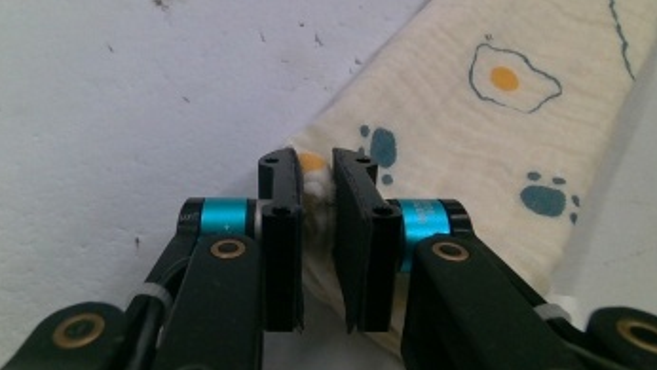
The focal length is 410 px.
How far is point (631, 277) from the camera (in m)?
0.124
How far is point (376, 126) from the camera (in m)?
0.118
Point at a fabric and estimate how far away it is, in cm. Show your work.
Location: (481, 103)
Edge pixels: (369, 65), (597, 164)
Size in pixels = √((597 - 369)² + (164 - 65)²) = 249 px
True size ≈ 8.3 cm
Depth = focal length × true size / size in pixels = 410 × 8.3 / 249 = 13.7 cm
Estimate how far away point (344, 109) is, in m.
0.119
